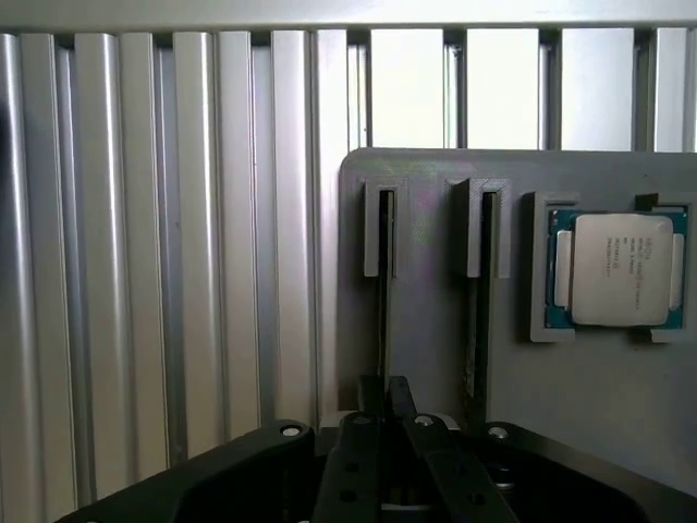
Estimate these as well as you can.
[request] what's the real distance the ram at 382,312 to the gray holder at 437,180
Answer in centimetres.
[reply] roughly 5.6 cm
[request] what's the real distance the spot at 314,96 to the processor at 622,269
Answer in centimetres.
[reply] roughly 13.7 cm
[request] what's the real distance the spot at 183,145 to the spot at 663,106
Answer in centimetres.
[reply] roughly 20.2 cm
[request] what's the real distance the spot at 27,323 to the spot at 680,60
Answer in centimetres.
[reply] roughly 29.6 cm
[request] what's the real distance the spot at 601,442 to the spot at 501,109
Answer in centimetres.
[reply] roughly 14.4 cm
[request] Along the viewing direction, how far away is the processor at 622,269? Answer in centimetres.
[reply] roughly 15.7 cm
